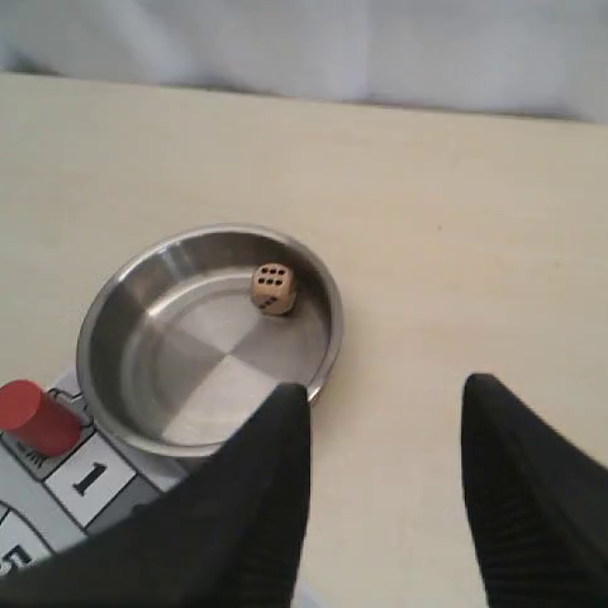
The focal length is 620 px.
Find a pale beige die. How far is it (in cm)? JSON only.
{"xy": [272, 288], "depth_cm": 45.0}
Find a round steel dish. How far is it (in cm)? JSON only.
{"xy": [115, 354], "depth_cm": 44.0}
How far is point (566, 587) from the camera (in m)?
0.06
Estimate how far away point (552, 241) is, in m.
0.50
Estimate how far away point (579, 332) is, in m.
0.45
